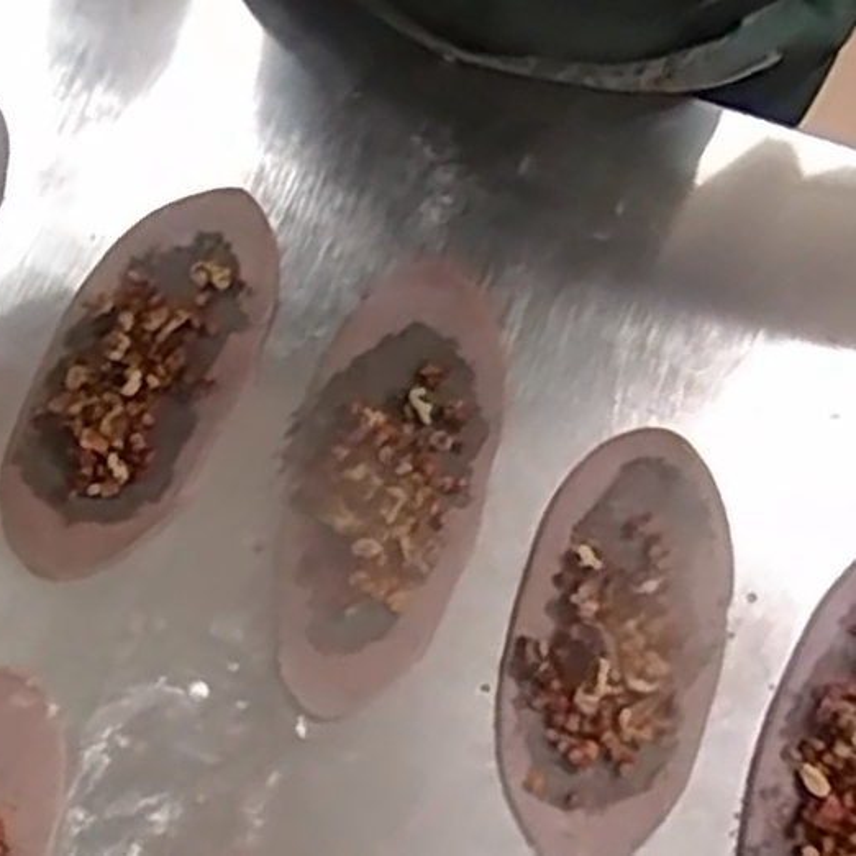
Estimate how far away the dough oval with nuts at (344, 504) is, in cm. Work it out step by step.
Endpoints: (439, 258), (322, 720)
True size ~ 21.2 cm
Apparent size = sqrt((439 - 322)**2 + (720 - 258)**2) = 477 px
Focal length ~ 1120 px
Distance from the camera = focal length * true size / apparent size = 1120 * 21.2 / 477 = 49.8 cm
